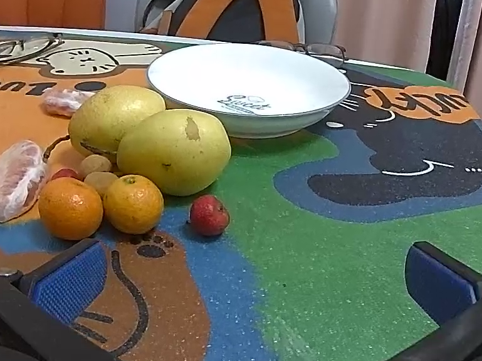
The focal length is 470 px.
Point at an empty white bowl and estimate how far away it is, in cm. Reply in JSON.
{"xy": [248, 88], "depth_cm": 51.3}
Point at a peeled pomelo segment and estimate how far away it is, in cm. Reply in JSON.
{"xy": [20, 180], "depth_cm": 30.2}
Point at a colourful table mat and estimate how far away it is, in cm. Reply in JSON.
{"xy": [367, 194], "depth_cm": 35.7}
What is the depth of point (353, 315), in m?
0.244
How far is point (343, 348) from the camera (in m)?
0.222
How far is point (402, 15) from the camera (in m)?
1.646
